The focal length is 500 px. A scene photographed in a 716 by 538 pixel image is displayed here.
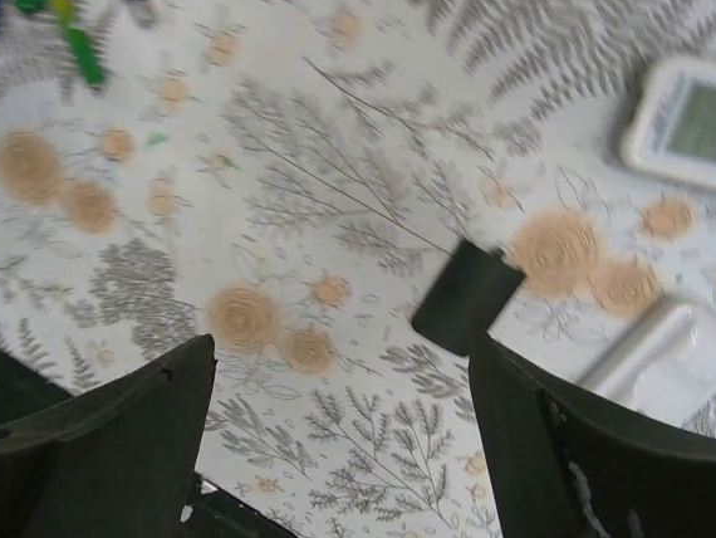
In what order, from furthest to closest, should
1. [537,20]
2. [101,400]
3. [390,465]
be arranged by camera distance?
[390,465], [537,20], [101,400]

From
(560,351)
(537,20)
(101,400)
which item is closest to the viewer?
(101,400)

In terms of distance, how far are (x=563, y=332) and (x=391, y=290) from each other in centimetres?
9.4

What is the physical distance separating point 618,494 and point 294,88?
22.7 centimetres

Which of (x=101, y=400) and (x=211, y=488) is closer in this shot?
(x=101, y=400)

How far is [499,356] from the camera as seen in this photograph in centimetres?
12.3

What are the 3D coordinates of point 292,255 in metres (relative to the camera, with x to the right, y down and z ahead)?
(-0.036, -0.007, 0.268)

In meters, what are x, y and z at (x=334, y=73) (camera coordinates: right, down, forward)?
(-0.012, -0.096, 0.244)

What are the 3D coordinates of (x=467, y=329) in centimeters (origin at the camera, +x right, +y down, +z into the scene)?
(5.8, 3.3, 26.4)

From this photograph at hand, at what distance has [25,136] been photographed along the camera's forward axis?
0.266 m

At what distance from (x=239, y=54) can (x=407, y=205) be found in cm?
11.3

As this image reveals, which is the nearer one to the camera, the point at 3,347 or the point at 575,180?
the point at 575,180

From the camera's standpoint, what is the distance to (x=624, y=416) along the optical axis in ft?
0.287

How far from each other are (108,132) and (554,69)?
22.8cm

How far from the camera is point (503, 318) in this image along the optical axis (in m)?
0.265

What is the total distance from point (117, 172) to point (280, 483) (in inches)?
8.21

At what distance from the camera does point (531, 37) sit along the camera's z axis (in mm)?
232

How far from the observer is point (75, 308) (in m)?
0.289

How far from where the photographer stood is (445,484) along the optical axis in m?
0.293

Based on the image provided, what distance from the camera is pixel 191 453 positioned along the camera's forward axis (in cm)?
12.5

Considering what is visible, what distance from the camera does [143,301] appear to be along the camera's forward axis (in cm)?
28.3

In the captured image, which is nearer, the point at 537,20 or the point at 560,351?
the point at 537,20

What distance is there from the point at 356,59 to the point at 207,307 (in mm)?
155
